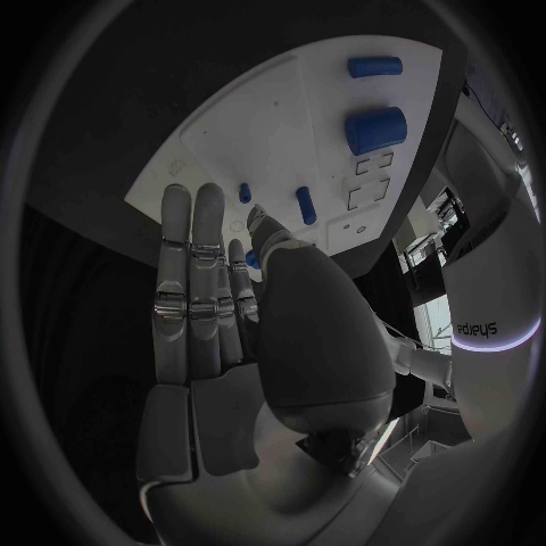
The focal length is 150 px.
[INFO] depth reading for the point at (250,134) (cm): 11.0
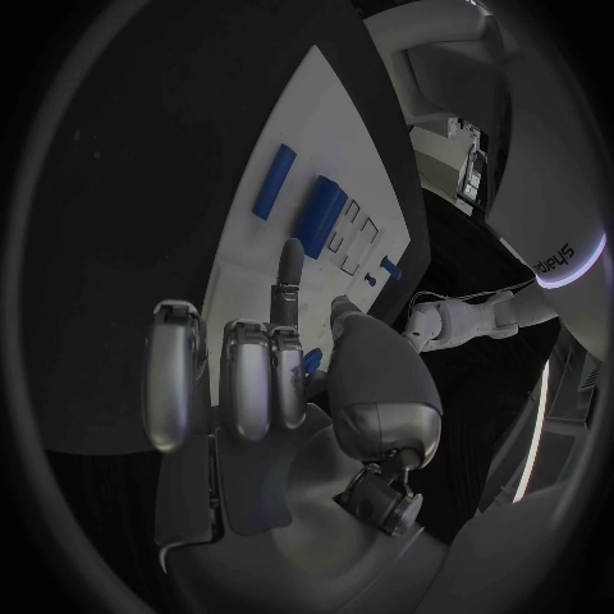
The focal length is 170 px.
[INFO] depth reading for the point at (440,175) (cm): 93.7
